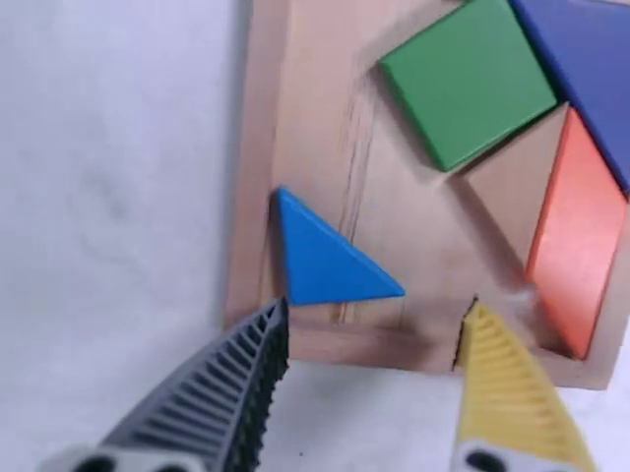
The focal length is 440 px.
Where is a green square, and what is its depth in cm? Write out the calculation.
Position in the image: (468, 83)
Edges: (433, 24), (505, 137)
Apparent size = sqrt((505 - 433)^2 + (137 - 24)^2) = 134 px
Physical size: about 3.5 cm
Distance from the camera = focal length * physical size / apparent size = 440 * 3.5 / 134 = 11.5 cm
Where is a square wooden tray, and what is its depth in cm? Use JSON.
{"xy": [296, 118], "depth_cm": 12.4}
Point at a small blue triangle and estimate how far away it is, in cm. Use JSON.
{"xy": [325, 260], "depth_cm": 12.5}
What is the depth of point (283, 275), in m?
0.13
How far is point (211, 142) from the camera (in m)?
0.13
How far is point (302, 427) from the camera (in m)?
0.15
